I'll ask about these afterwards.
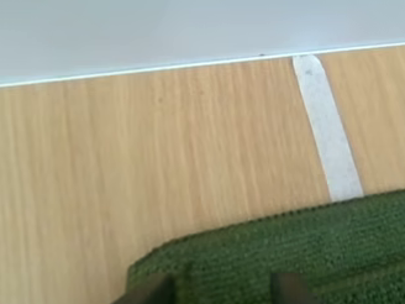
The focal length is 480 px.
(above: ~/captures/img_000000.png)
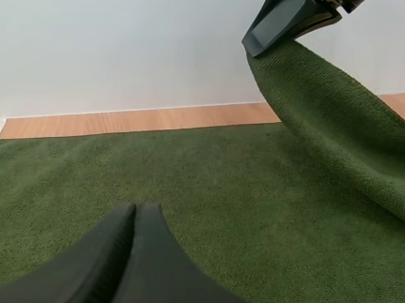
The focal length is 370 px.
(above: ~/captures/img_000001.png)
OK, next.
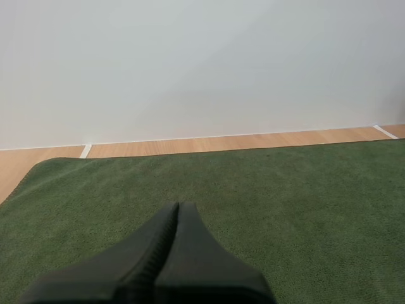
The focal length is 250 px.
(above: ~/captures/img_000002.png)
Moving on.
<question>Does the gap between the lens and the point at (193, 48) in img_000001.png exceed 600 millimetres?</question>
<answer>Nope</answer>
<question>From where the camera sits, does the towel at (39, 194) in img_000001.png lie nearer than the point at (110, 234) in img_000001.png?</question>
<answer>Nope</answer>
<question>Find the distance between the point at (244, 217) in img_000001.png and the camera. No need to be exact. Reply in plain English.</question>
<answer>The distance between the camera and the point at (244, 217) in img_000001.png comes out to 322 millimetres.</answer>
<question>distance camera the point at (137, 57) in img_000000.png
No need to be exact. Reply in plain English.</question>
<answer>The point at (137, 57) in img_000000.png has a depth from the camera of 168 millimetres.</answer>
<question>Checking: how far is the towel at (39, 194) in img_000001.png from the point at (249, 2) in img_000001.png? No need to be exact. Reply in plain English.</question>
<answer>The vector from the towel at (39, 194) in img_000001.png to the point at (249, 2) in img_000001.png has a length of 317 millimetres.</answer>
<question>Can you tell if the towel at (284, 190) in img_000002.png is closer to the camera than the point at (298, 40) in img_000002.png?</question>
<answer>Yep</answer>
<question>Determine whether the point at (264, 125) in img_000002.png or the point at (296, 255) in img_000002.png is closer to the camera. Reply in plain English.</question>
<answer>For the point at (264, 125) in img_000002.png versus the point at (296, 255) in img_000002.png, closer to the camera is the point at (296, 255) in img_000002.png.</answer>
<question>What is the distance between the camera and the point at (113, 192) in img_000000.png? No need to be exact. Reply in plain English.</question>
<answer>Relative to the camera, the point at (113, 192) in img_000000.png sits at a depth of 158 millimetres.</answer>
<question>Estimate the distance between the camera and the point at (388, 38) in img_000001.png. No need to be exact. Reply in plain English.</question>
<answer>The picture puts the point at (388, 38) in img_000001.png at a depth of 495 millimetres.</answer>
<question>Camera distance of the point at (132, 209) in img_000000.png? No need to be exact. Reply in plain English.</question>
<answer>Looking through the camera, the point at (132, 209) in img_000000.png is about 156 millimetres away.</answer>
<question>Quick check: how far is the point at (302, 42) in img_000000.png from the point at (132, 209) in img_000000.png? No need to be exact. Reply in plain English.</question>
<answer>Straight-line distance, the point at (302, 42) in img_000000.png to the point at (132, 209) in img_000000.png: 85 millimetres.</answer>
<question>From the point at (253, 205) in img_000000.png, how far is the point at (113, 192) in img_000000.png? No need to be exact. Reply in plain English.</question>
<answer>Going straight from the point at (253, 205) in img_000000.png to the point at (113, 192) in img_000000.png covers 45 millimetres.</answer>
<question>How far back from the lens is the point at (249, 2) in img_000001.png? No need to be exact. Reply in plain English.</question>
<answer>Along the camera's viewing axis, the point at (249, 2) in img_000001.png is 430 millimetres out.</answer>
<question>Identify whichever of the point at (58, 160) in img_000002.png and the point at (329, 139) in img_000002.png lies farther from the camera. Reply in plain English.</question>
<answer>For the point at (58, 160) in img_000002.png versus the point at (329, 139) in img_000002.png, the deeper object is the point at (329, 139) in img_000002.png.</answer>
